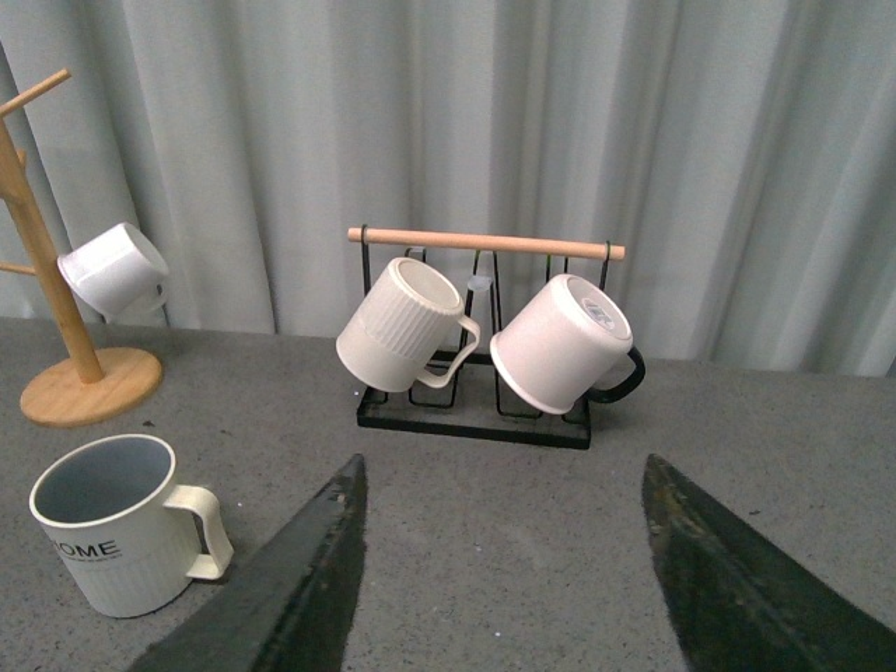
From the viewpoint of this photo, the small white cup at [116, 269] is 514 millimeters away.
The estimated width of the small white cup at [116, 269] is 83 millimeters.
